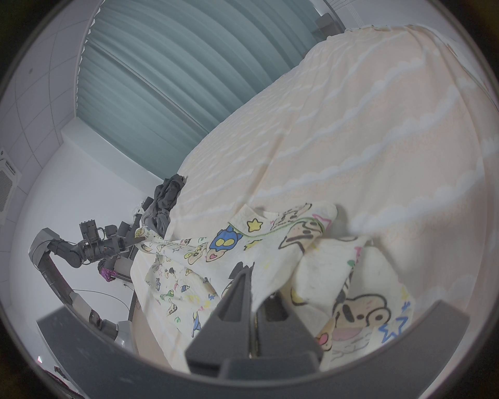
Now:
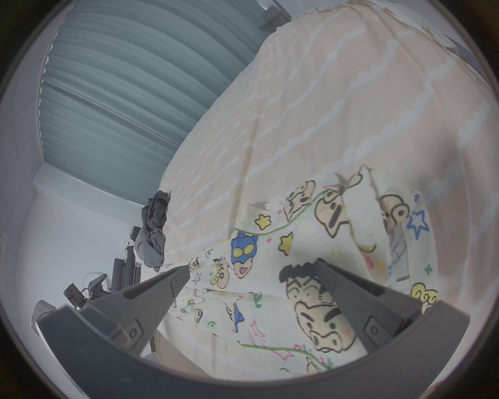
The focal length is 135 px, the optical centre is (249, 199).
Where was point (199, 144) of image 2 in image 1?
[224, 139]
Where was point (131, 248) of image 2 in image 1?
[139, 216]
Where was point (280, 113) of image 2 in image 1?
[306, 136]
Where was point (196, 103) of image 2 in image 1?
[234, 95]
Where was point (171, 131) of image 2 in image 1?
[203, 117]
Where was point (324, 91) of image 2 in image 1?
[360, 127]
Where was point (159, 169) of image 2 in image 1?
[184, 150]
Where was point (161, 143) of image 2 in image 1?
[191, 126]
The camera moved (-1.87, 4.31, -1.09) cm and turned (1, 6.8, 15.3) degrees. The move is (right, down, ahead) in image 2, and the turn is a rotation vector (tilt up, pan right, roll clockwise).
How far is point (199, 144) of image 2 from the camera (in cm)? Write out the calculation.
Same point in image 1: (224, 139)
Lens distortion: too large to triangulate
Estimated depth ≈ 64.1 cm
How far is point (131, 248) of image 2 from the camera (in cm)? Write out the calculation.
Same point in image 1: (139, 216)
Lens distortion: too large to triangulate
Estimated depth ≈ 177.3 cm
